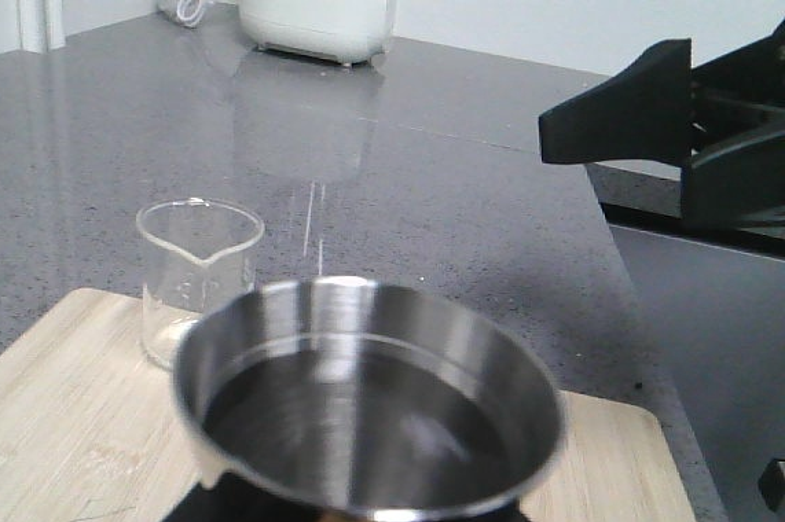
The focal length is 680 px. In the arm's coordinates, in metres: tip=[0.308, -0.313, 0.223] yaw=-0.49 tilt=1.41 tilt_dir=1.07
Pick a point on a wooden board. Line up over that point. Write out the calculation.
Wooden board: at (57, 460)
Where the gripper would land: (343, 494)
Offset right in the image ≈ -0.090 m
Offset up in the image ≈ 0.092 m
Image right, in the arm's axes = (cos(yaw), sin(yaw)) = (cos(-0.49), sin(-0.49)) = (0.882, -0.471)
Image up, in the arm's axes = (-sin(yaw), cos(yaw)) = (0.471, 0.882)
Move = offset right × image right + offset up × image up = -0.090 × (0.882, -0.471) + 0.092 × (0.471, 0.882) = (-0.036, 0.124) m
New position = tip + move = (0.308, -0.313) + (-0.036, 0.124) = (0.272, -0.189) m
Distance to move = √((-0.036)² + 0.124²) = 0.129 m
Lined up before moving (within 0.02 m)? 0.129 ≥ 0.02, so no
